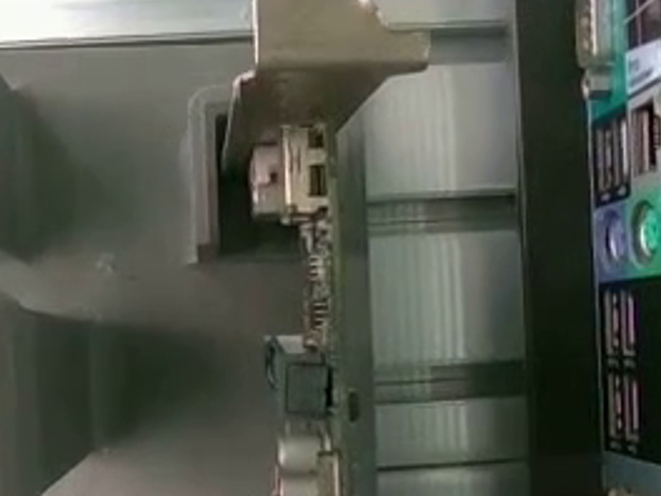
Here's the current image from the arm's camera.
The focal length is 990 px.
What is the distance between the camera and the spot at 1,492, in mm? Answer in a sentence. I'd say 83 mm.
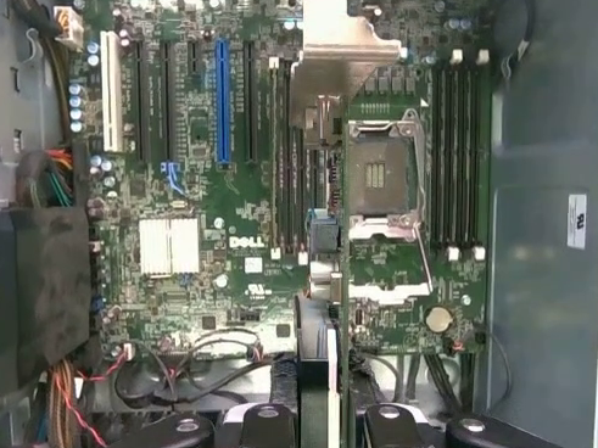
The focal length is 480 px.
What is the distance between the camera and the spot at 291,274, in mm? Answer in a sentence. I'd say 374 mm.
